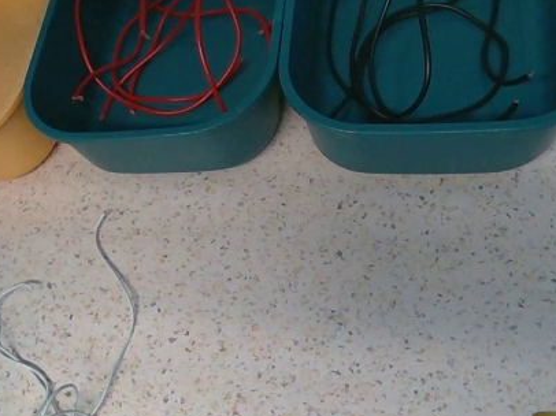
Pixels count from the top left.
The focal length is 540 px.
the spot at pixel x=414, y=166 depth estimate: 0.311 m
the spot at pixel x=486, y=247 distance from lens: 0.301 m
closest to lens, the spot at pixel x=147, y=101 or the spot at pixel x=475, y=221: the spot at pixel x=475, y=221
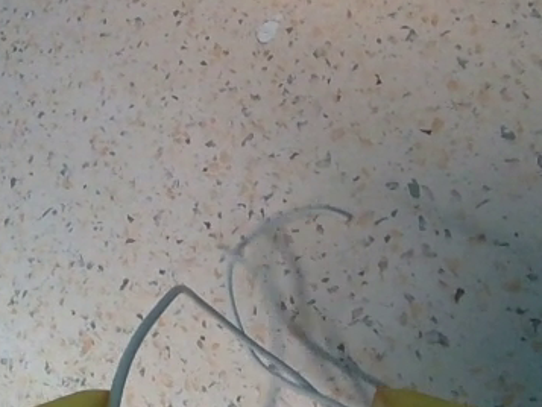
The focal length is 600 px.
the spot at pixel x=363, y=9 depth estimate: 0.178 m
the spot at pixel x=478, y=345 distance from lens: 0.144 m
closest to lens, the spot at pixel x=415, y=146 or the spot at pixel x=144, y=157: the spot at pixel x=415, y=146
